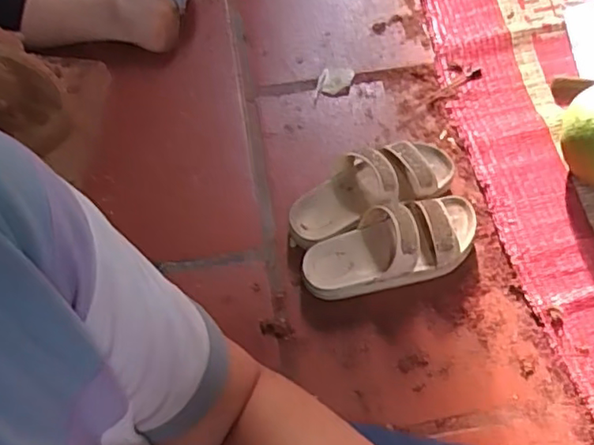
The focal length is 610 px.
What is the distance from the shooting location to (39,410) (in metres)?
0.220

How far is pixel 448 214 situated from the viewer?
2.519 ft

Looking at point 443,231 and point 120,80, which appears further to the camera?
point 120,80

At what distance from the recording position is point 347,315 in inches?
29.43

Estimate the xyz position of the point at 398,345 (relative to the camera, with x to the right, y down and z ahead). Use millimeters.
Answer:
(121, 146, 724)

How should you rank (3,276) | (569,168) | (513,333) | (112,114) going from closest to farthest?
(3,276) → (513,333) → (569,168) → (112,114)

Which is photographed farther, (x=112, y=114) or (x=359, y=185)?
(x=112, y=114)

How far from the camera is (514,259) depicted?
30.17 inches

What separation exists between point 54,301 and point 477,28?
87.9 cm

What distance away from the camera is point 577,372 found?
0.695 meters

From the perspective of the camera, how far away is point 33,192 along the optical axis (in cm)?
23.0

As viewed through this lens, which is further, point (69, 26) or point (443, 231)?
point (69, 26)

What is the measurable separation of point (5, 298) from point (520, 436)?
1.976 feet

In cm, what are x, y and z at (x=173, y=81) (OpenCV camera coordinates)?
(-18.3, -21.0, 92.5)

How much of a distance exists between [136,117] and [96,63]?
9.4 centimetres

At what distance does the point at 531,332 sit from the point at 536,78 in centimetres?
40.3

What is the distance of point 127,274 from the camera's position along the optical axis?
0.272 m

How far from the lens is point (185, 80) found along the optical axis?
927 millimetres

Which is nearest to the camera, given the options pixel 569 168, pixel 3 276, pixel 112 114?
pixel 3 276

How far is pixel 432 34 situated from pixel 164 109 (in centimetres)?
42.7

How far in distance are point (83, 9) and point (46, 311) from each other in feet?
2.634

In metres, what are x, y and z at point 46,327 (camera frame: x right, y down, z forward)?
(-0.088, 0.037, 0.222)

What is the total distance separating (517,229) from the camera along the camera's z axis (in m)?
0.789
